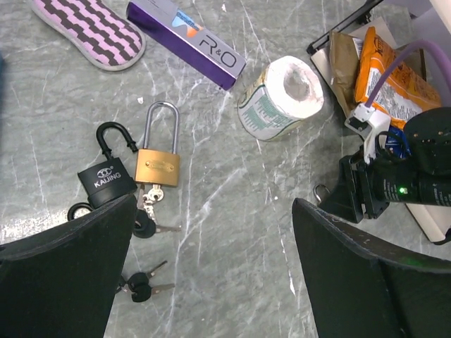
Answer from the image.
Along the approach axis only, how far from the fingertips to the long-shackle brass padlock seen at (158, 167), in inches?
6.2 inches
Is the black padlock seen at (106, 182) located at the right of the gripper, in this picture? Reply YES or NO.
NO
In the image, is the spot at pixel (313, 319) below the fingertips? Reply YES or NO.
YES
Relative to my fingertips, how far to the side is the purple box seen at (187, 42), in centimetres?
5.4 centimetres to the left
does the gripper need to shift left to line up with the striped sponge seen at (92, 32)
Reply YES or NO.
YES
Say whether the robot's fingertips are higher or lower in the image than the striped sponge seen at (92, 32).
lower
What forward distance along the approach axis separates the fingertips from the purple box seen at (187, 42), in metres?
0.324 metres
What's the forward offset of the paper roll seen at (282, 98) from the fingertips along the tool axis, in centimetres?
23.9 centimetres
